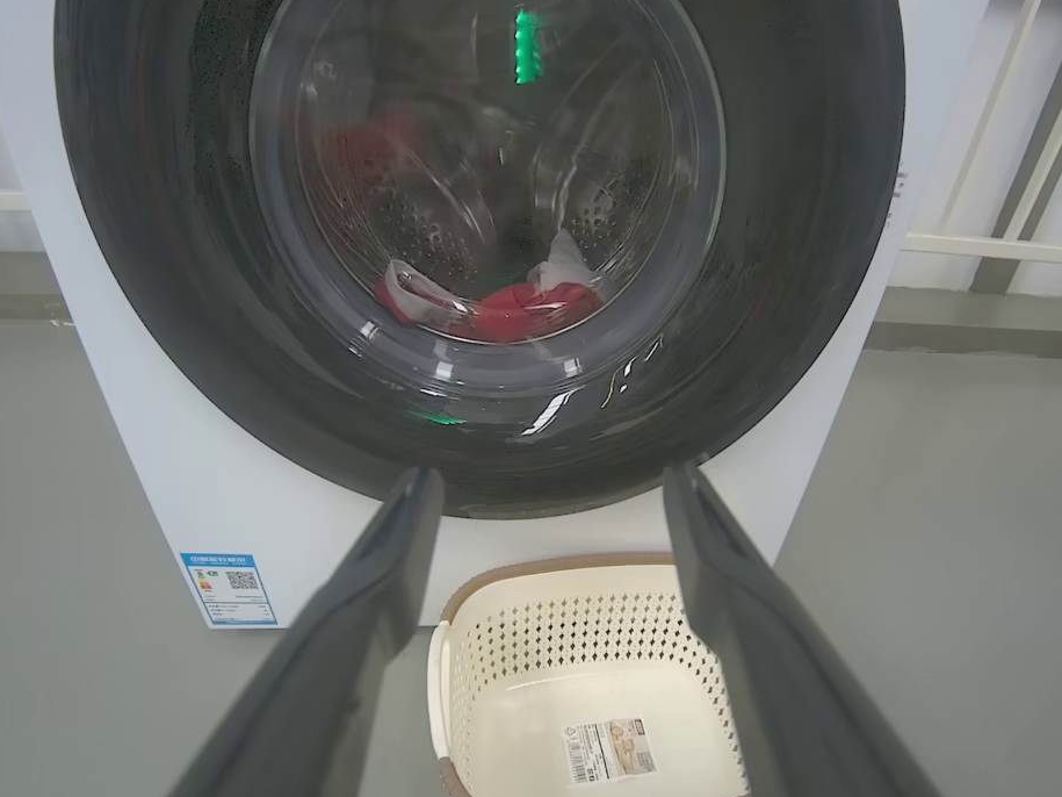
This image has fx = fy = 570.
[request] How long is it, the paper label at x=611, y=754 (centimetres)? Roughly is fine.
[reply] Looks like 8 centimetres.
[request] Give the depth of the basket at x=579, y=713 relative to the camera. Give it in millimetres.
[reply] I'd say 563 millimetres.
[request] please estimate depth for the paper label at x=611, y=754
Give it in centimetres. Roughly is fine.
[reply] Around 53 centimetres.
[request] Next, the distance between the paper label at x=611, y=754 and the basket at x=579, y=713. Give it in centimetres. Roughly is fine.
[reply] I'd say 5 centimetres.
